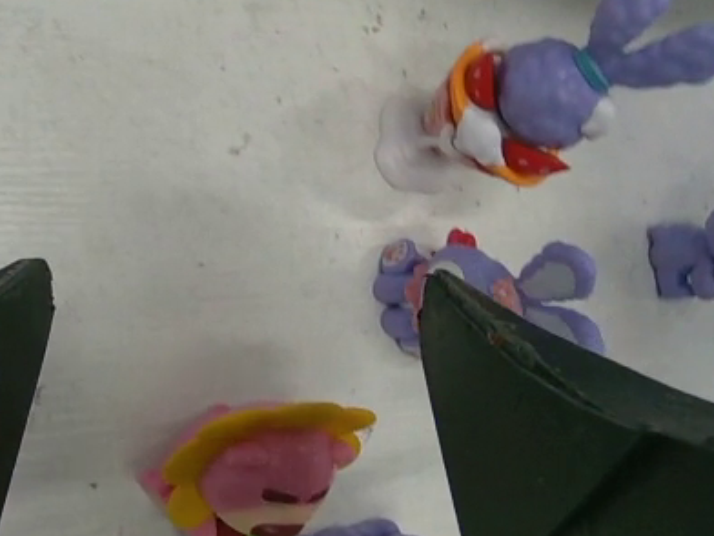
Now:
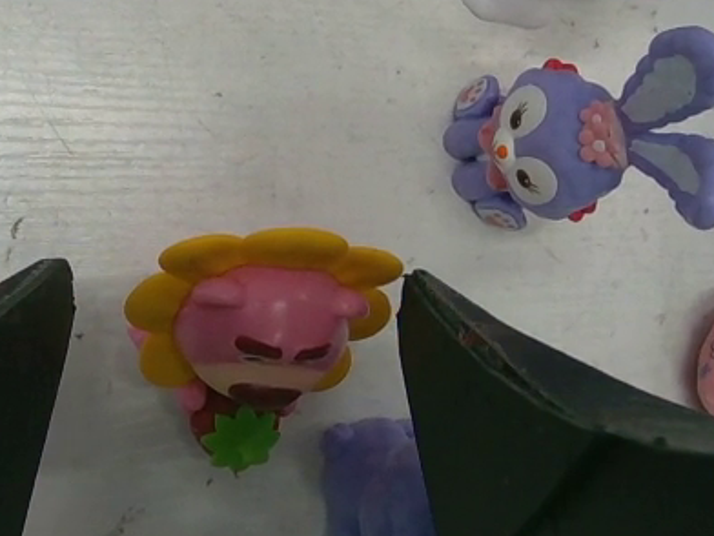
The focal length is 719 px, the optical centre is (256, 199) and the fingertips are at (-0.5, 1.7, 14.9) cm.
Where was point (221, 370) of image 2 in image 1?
[243, 515]
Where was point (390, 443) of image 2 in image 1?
out of view
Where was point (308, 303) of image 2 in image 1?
[316, 458]
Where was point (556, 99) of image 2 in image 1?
[470, 273]
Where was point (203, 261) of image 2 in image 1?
[235, 432]
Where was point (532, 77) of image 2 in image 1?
[449, 253]
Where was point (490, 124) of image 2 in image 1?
[414, 282]
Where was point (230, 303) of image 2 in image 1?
[258, 464]
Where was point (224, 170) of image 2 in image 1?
[208, 327]
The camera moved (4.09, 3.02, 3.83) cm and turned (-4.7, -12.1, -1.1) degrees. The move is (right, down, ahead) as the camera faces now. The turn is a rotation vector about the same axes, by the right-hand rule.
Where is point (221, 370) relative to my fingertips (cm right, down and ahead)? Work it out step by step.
Match in image 1: (243, 515)
Lens distortion: small
With the camera's turn undone = (243, 515) rotated by (4.7, 12.1, 1.1) degrees = (389, 453)
Parallax in x = 389 − 221 = 168 px
Pixels from centre = 389 − 256 = 133 px
Depth = (focal length × move right − pixels from centre × move ahead) ÷ parallax = (719 × 4.09 − 133 × 3.83) ÷ 168 = (2940.71 − 509.39) ÷ 168 = 2431.32 ÷ 168 = 14.5 cm
Right of the camera = (x − centre x) × depth ÷ focal length = (221 − 256) × 14.5 ÷ 719 = -0.7 cm
Down from the camera = (y − centre y) × depth ÷ focal length = (370 − 199) × 14.5 ÷ 719 = 3.4 cm
Offset = (right, down, depth) − fingertips = (-0.7, 3.4, 14.5) − (-0.5, 1.7, 14.9) = (-0.2, 1.7, -0.4) cm
Between the fingers? yes
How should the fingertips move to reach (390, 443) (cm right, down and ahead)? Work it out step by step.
Match in image 1: out of view, so can't triangulate
Depth by eye ≈ 17.4 cm
Right of the camera = (x − centre x) × depth ÷ focal length = (390 − 256) × 17.4 ÷ 719 = 3.2 cm
Down from the camera = (y − centre y) × depth ÷ focal length = (443 − 199) × 17.4 ÷ 719 = 5.9 cm
Offset = (right, down, depth) − fingertips = (3.2, 5.9, 17.4) − (-0.5, 1.7, 14.9) = (3.7, 4.2, 2.5) cm
Between the fingers? no
